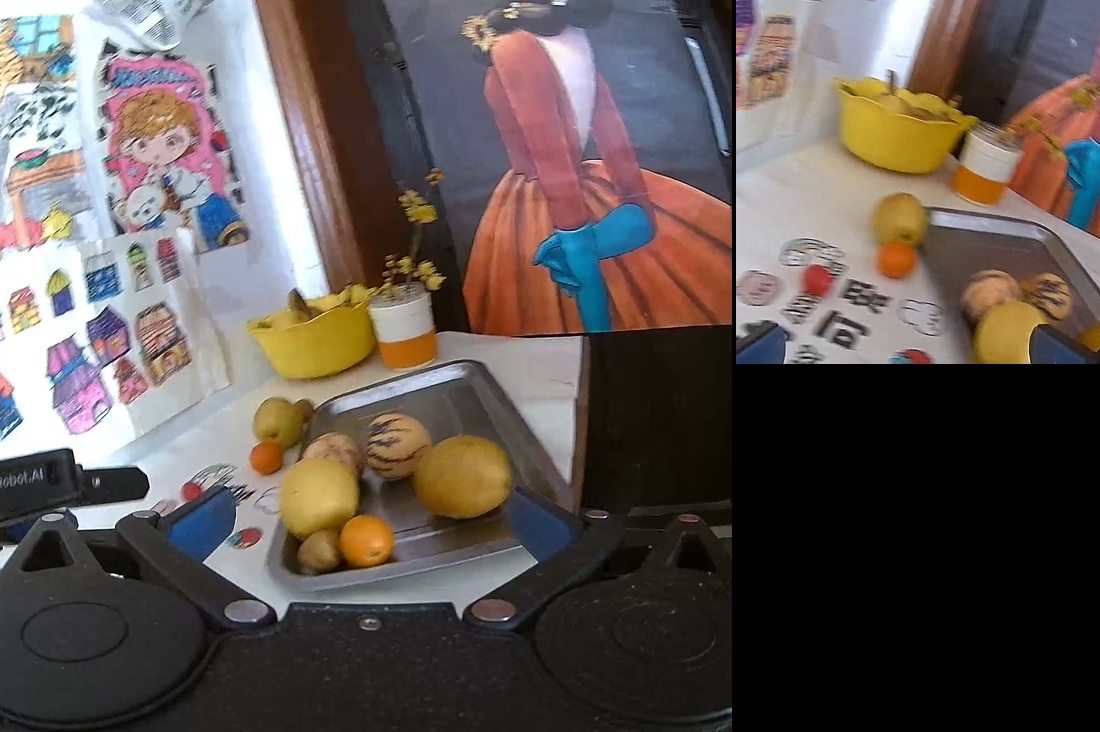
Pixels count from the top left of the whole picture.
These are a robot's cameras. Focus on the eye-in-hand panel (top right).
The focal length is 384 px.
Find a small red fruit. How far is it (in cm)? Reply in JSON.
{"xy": [818, 280], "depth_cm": 27.6}
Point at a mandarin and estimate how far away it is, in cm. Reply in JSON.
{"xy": [896, 260], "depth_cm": 32.3}
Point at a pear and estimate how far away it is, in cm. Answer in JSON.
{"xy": [899, 219], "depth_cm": 34.5}
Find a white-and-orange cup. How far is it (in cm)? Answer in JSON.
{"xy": [985, 168], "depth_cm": 51.2}
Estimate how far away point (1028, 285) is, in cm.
32.1
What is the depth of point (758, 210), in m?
0.352
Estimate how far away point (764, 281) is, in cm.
27.6
